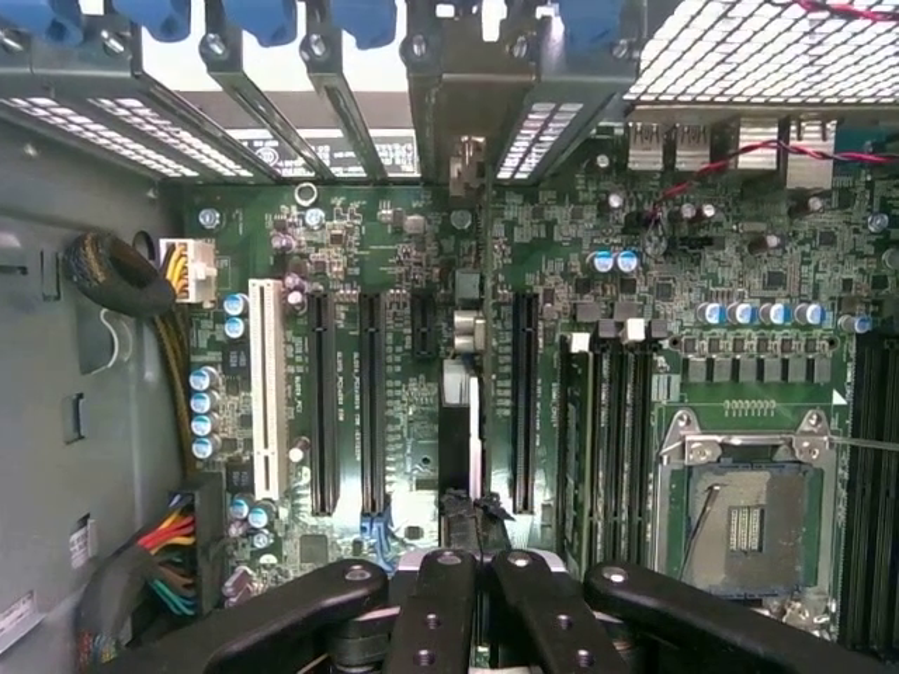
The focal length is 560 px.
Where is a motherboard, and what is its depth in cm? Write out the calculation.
Pixel: (660, 351)
Opposite edges: (191, 344), (852, 396)
Apparent size = sqrt((852 - 191)**2 + (396 - 344)**2) = 663 px
True size ~ 27.5 cm
Depth = focal length * true size / apparent size = 560 * 27.5 / 663 = 23.2 cm
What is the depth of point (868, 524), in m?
0.23
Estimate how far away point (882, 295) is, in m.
0.23
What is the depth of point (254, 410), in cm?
21.4
